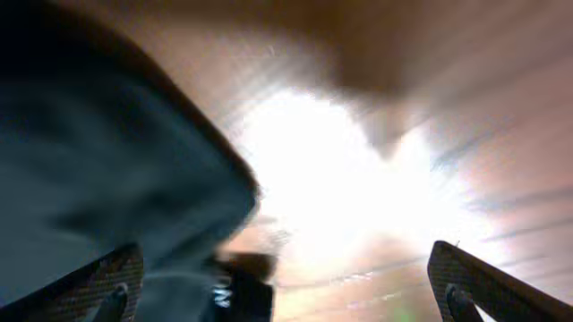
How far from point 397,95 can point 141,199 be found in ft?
0.36

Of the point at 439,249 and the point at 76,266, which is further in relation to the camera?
the point at 76,266

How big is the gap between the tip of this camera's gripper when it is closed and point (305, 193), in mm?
35

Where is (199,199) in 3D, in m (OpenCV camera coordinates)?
(-0.034, 0.016, 0.118)

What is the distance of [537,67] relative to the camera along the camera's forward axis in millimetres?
87

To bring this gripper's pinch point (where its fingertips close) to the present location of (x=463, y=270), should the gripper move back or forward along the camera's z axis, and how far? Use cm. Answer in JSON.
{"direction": "back", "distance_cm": 1.8}

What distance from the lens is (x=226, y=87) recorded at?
99 millimetres

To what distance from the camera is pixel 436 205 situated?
0.389 feet

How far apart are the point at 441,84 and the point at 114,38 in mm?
107

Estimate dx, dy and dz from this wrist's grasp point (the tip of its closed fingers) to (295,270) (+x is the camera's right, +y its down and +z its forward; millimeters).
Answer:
(6, 22, 54)

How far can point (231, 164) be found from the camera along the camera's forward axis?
0.12 meters

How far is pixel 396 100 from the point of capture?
3.80 inches

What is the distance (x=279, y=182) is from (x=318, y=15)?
0.207 feet

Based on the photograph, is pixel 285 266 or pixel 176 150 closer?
pixel 176 150

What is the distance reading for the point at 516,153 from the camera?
10.3cm

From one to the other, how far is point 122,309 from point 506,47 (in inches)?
5.40

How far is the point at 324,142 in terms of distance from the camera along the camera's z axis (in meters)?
0.11

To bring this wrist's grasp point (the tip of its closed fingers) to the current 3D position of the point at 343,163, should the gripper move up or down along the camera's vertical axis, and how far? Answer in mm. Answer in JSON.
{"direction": "up", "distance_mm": 33}

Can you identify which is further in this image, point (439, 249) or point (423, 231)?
point (423, 231)

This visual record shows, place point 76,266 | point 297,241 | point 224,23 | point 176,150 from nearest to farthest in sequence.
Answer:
point 224,23, point 176,150, point 297,241, point 76,266

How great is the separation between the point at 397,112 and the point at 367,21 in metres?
0.03

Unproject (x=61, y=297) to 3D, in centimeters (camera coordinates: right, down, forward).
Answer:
(-4.9, 3.0, 6.3)

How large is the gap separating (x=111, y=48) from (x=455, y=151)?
12.4cm

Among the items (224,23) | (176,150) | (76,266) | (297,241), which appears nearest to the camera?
(224,23)

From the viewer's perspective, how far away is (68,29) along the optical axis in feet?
0.30

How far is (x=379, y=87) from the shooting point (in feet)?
0.31

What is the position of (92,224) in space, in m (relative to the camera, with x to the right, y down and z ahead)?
(-0.088, 0.030, 0.133)
